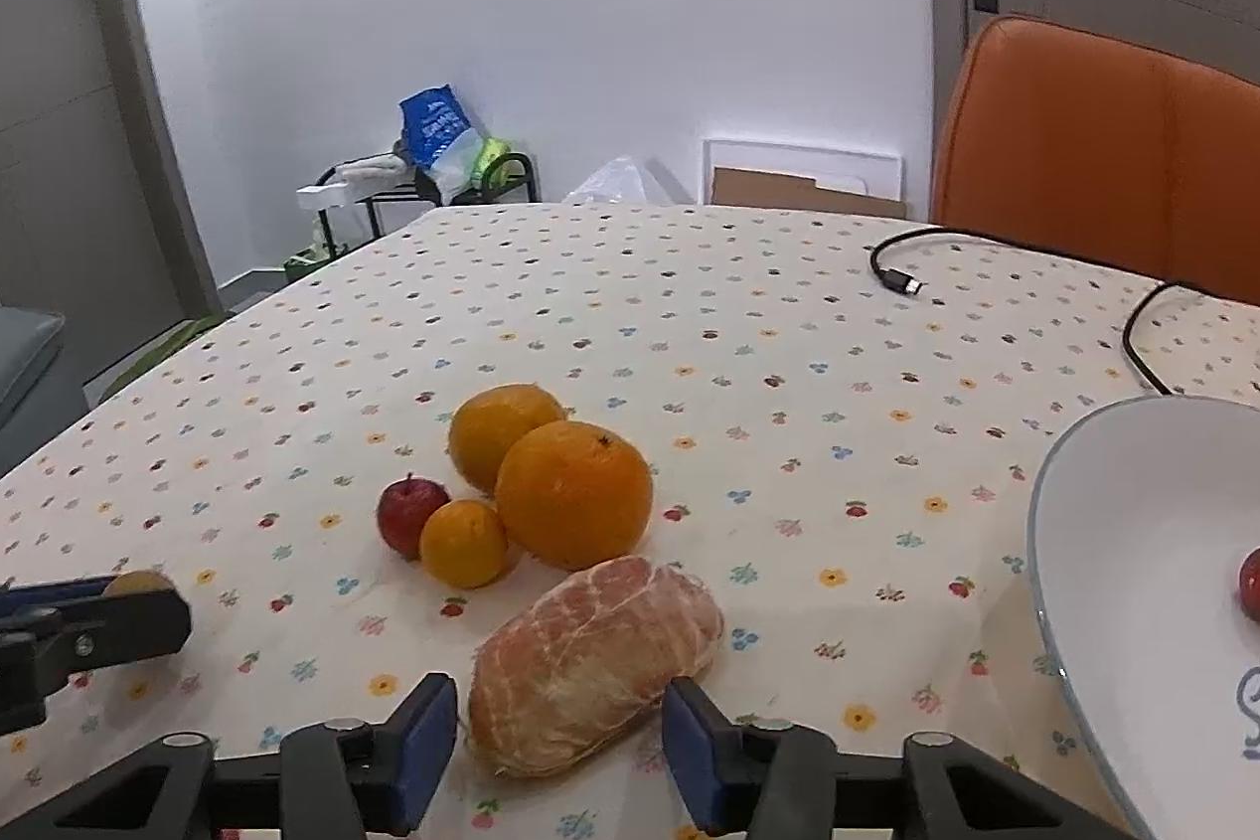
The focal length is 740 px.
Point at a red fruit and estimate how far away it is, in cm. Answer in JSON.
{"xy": [404, 506], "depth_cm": 21.9}
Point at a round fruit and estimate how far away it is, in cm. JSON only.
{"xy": [575, 492], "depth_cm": 19.5}
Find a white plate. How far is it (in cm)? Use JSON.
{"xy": [1156, 497], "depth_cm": 17.0}
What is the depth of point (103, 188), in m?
2.148
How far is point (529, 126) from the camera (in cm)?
176.1
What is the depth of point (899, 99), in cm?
128.0
